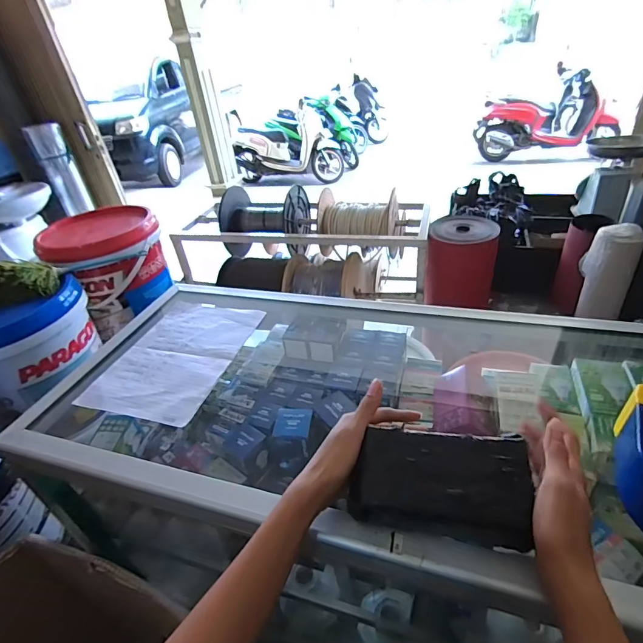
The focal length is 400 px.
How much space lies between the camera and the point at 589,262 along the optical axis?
1.218 metres

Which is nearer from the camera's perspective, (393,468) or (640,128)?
(393,468)

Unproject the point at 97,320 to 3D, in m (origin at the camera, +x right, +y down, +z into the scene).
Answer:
(-0.631, -0.004, 1.118)

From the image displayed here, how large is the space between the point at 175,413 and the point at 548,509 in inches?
16.38

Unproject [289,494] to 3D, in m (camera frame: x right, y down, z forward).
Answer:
(-0.027, 0.144, 0.333)

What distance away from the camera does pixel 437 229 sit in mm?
1418

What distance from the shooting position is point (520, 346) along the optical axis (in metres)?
0.718

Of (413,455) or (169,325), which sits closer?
(413,455)

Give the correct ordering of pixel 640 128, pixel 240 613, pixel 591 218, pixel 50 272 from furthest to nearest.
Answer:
pixel 640 128 → pixel 591 218 → pixel 50 272 → pixel 240 613

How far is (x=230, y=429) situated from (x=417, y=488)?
0.343 meters

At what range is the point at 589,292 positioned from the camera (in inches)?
48.55

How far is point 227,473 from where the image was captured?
1.845ft

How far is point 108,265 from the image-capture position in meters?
1.047

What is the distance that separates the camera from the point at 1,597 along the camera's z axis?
1.863ft

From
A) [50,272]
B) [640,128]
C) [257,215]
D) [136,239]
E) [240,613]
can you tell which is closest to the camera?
[240,613]

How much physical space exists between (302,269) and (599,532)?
120.7 cm

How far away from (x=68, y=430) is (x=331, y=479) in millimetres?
887

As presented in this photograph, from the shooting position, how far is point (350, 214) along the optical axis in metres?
1.528

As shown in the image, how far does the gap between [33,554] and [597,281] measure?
1.474m

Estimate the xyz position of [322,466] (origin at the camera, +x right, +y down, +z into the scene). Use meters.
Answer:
(0.001, 0.127, 0.347)

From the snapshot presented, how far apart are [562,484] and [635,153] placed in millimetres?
1759

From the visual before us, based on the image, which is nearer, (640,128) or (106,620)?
(106,620)

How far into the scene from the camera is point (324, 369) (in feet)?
2.130
